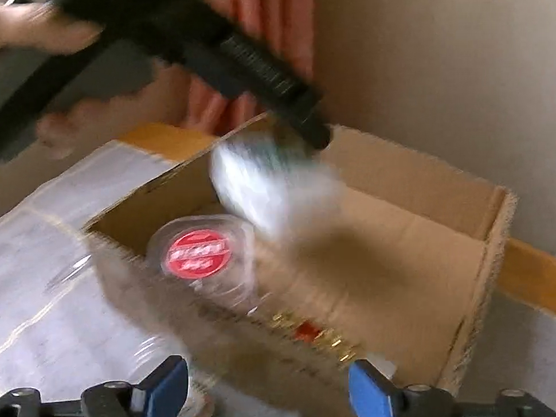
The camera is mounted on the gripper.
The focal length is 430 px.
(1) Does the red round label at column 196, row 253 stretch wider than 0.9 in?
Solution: yes
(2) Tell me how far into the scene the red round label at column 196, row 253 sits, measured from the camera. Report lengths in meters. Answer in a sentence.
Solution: The red round label at column 196, row 253 sits 0.290 m from the camera.
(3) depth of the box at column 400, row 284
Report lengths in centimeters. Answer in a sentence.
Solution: The camera is separated from the box at column 400, row 284 by 33.0 cm.
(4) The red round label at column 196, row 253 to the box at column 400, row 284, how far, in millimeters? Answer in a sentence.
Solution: The Euclidean distance from the red round label at column 196, row 253 to the box at column 400, row 284 measures 161 mm.
